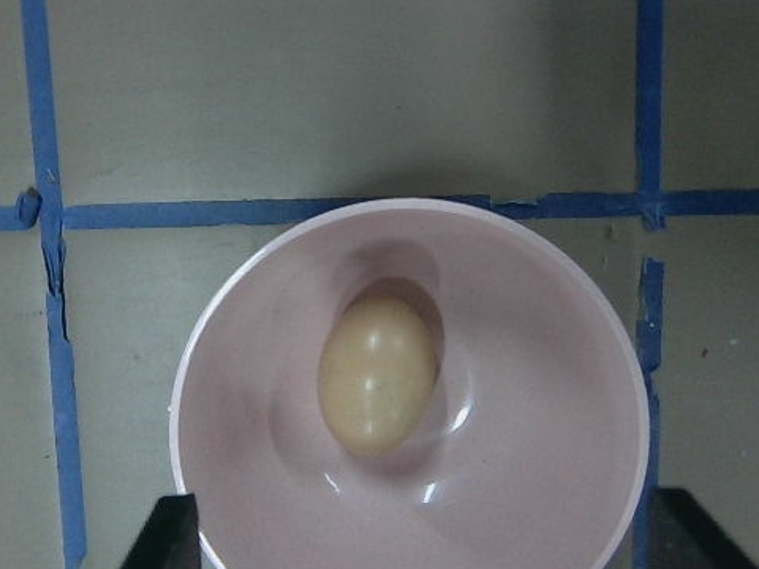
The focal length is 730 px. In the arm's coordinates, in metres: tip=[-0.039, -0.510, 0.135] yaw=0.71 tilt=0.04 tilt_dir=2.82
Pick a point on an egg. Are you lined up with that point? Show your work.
Egg: pixel (378, 359)
Going straight down, the gripper lands at: (403, 389)
Offset right in the image ≈ -0.008 m
Offset up in the image ≈ 0.011 m
Image right, in the arm's axes = (cos(yaw), sin(yaw)) = (cos(0.71), sin(0.71)) = (0.758, 0.652)
Image up, in the arm's axes = (-sin(yaw), cos(yaw)) = (-0.652, 0.758)
Move = offset right * image right + offset up * image up = -0.008 * (0.758, 0.652) + 0.011 * (-0.652, 0.758) = (-0.013, 0.003) m
New position = tip + move = (-0.039, -0.510) + (-0.013, 0.003) = (-0.052, -0.507) m
Length of the move = sqrt((-0.013)^2 + 0.003^2) = 0.013 m
Lined up (within 0.02 m)? 0.013 < 0.02, so yes
